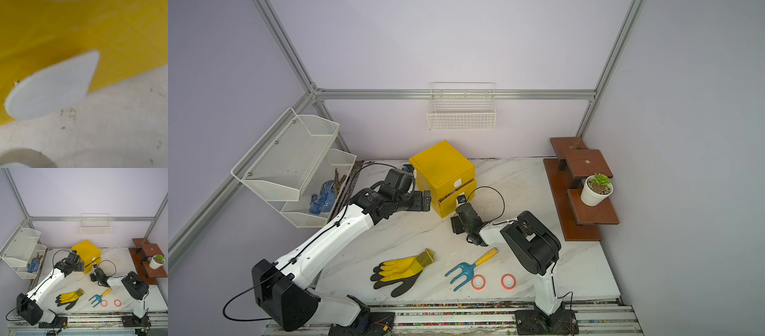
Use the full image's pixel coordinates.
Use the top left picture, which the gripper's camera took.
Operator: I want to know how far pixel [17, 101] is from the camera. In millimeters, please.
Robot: 72 millimeters
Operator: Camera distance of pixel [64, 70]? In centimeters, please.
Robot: 7.3 centimeters
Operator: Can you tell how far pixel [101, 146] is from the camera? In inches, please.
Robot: 4.6 inches
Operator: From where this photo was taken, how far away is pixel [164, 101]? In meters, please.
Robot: 0.138 meters
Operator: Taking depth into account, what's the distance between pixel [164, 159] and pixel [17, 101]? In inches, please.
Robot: 3.5 inches
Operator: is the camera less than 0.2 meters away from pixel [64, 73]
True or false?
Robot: true
